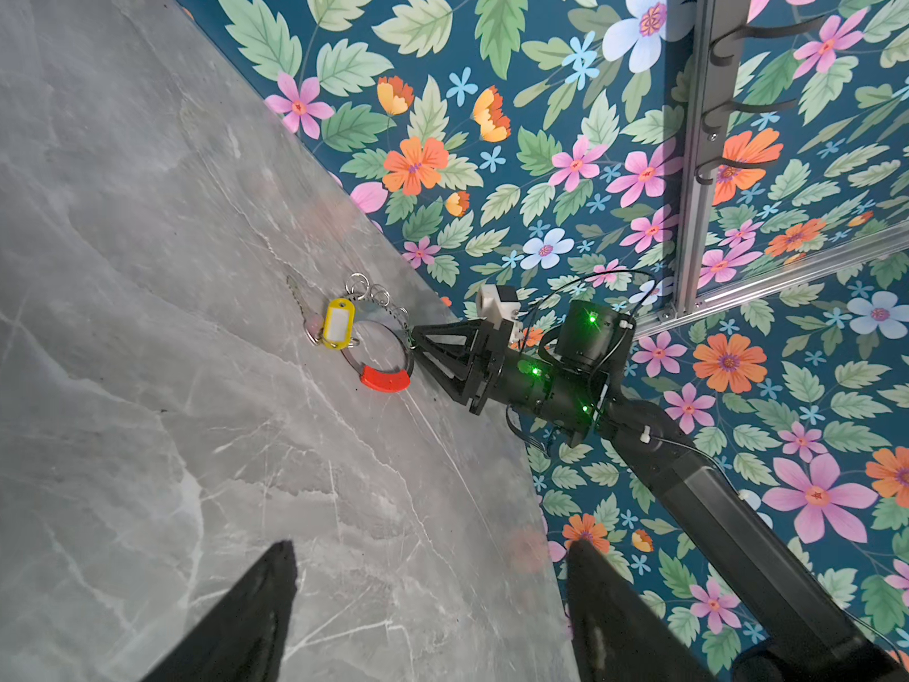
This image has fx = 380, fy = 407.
Q: Which direction, right or left, do you sweep the yellow tag located at (338, 323) to get it farther from the gripper, as the camera sees it?
A: left
Q: To approach the yellow tag located at (338, 323) from its side facing toward the gripper, should you come in from the right or left, in the camera's view?
A: right
